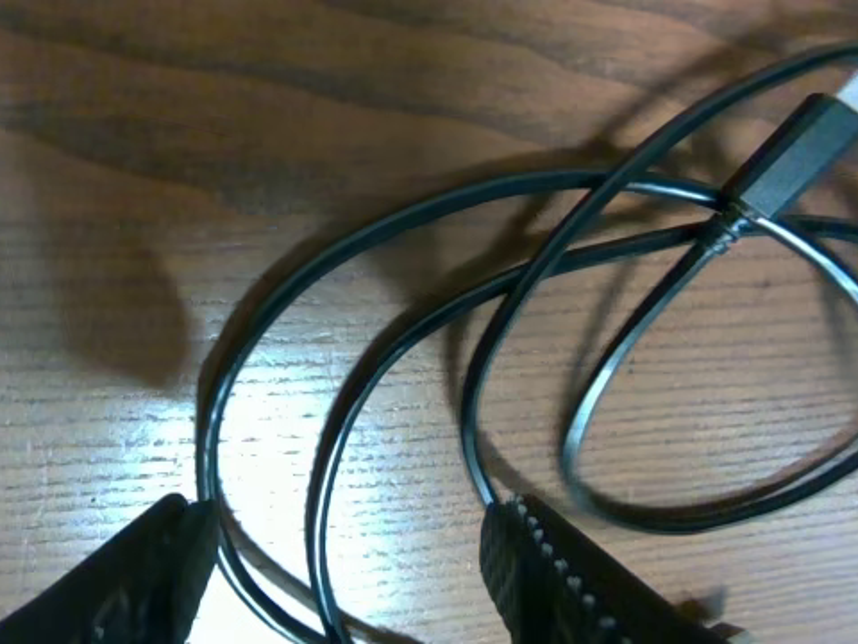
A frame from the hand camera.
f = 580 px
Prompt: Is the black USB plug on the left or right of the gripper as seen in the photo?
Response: Right, no doubt.

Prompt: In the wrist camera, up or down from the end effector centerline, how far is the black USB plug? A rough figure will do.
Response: About 6 cm up.

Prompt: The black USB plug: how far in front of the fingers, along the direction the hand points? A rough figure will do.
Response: About 6 cm along the axis.

